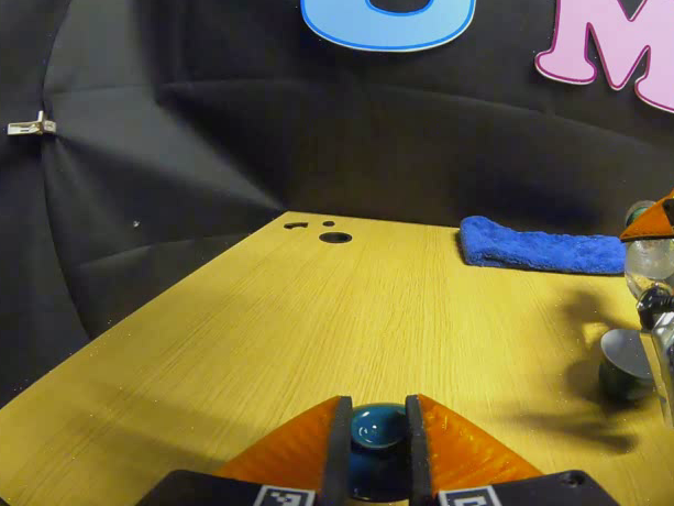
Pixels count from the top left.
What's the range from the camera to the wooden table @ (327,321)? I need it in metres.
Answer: 0.329 metres
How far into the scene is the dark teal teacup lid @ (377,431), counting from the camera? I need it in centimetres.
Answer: 11.6 centimetres
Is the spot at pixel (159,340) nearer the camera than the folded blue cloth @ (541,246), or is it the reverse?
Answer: the spot at pixel (159,340)
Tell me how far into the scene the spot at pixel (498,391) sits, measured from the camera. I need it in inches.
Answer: 8.9 inches
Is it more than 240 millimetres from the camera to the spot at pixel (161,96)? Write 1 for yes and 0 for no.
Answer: 1
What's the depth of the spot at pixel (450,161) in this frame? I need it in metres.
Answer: 0.566 metres
